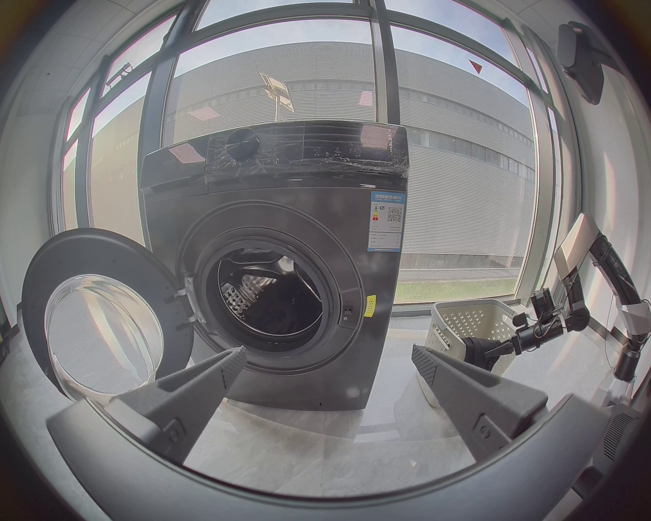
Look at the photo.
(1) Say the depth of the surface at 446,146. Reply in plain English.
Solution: It's roughly 0.776 metres from the lens.
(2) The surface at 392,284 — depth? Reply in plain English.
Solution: Estimated at 0.348 metres.
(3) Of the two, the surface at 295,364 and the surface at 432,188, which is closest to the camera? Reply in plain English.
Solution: the surface at 295,364
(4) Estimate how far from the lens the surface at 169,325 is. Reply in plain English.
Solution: Close to 0.313 metres.
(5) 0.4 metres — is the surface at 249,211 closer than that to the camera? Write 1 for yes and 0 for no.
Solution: 1
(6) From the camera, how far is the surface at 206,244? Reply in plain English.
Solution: It's about 0.333 metres away.
